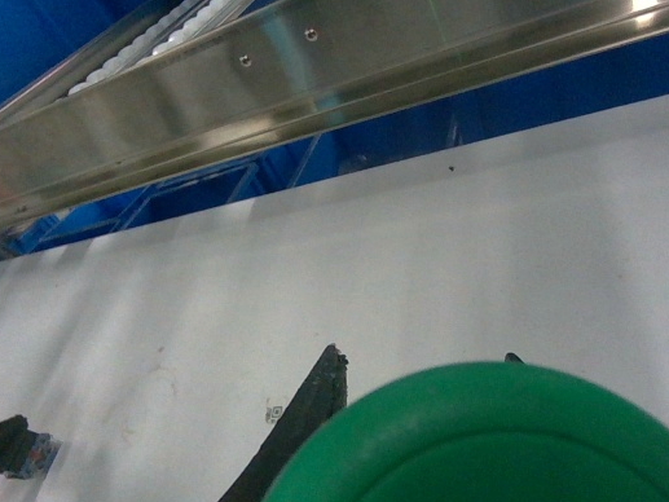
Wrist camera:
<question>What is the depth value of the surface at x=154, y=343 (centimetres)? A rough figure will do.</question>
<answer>about 49 cm</answer>
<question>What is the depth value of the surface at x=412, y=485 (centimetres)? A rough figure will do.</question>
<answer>about 6 cm</answer>
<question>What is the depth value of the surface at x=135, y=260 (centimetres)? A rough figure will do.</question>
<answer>about 60 cm</answer>
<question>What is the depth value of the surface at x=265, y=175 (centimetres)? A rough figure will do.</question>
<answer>about 118 cm</answer>
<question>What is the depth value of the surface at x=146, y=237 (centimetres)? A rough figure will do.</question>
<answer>about 62 cm</answer>
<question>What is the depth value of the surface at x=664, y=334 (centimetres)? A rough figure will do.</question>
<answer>about 27 cm</answer>
